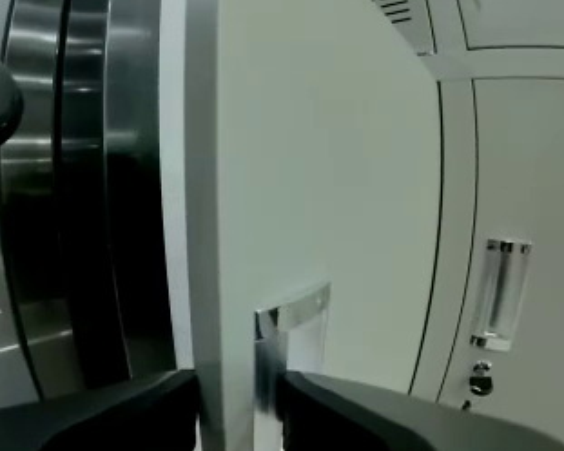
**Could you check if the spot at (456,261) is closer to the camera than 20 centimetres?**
No

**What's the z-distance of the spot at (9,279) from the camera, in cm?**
29.4 centimetres

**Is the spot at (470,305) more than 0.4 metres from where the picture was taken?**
No

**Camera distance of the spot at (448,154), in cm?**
23.7 centimetres

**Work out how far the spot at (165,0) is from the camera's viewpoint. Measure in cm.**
30.1 centimetres

